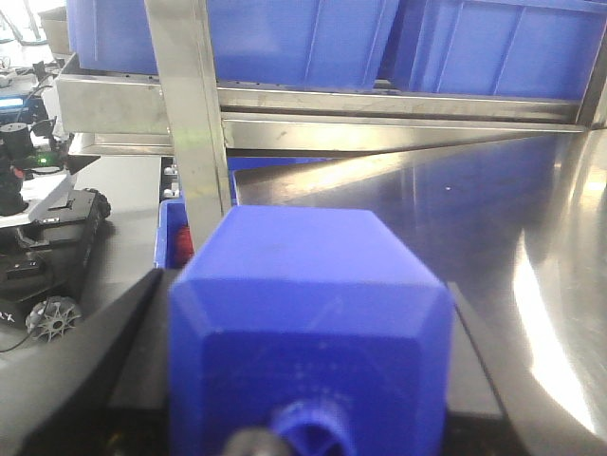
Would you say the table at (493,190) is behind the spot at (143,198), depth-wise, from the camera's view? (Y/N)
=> N
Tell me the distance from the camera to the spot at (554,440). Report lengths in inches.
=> 2.5 inches
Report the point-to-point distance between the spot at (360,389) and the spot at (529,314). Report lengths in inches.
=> 15.3 inches
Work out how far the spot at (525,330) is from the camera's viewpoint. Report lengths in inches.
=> 15.1 inches
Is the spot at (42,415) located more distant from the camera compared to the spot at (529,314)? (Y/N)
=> N
